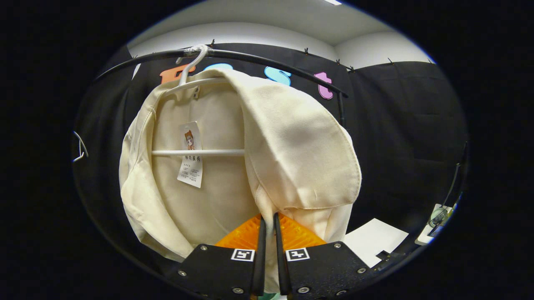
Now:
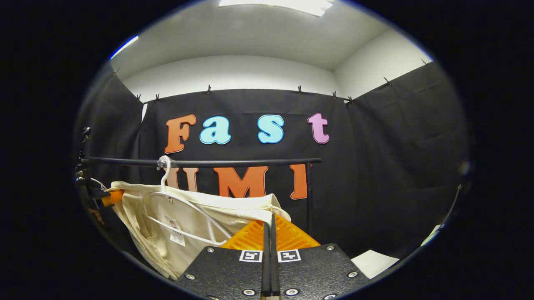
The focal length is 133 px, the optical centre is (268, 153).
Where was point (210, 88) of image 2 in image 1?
[214, 42]
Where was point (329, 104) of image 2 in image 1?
[333, 68]
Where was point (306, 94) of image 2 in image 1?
[312, 56]
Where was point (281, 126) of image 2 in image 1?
[288, 76]
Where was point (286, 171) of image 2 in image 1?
hidden
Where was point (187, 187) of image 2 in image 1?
hidden
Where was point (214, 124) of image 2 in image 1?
hidden
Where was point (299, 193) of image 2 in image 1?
hidden
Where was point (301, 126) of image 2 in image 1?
[307, 81]
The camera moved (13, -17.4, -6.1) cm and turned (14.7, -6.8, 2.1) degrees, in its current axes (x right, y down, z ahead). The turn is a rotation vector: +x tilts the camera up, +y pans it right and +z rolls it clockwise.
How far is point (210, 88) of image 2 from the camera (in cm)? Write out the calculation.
Match in image 1: (214, 42)
Lens distortion: too large to triangulate
Estimated depth ≈ 100.2 cm
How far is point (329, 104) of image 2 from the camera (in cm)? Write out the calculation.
Match in image 1: (333, 68)
Lens distortion: too large to triangulate
Estimated depth ≈ 114.1 cm
